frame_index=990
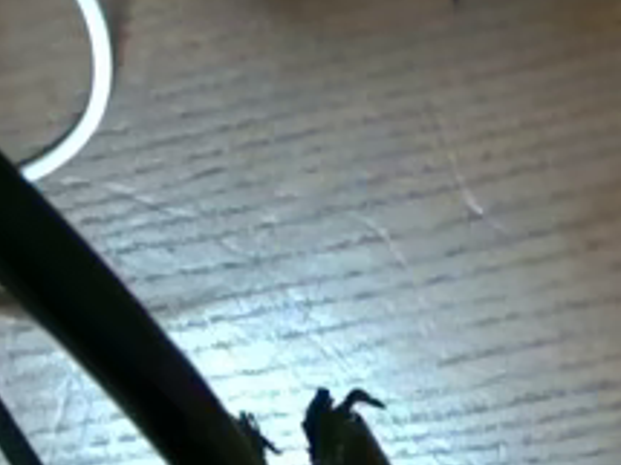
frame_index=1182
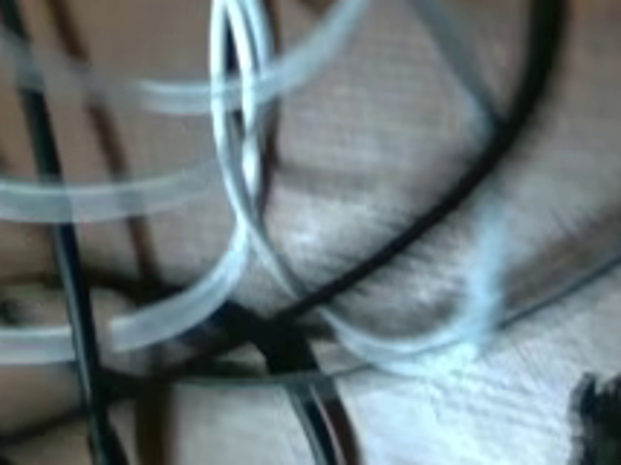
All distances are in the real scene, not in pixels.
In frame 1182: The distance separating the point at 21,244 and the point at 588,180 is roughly 0.115 metres.
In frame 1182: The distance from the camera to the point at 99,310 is 0.196 metres.
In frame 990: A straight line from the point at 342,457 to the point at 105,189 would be 0.097 metres long.
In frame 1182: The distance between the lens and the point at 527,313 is 0.165 metres.
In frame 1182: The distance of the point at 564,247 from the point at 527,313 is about 0.014 metres.
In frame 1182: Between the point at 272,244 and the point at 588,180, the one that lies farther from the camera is the point at 272,244.
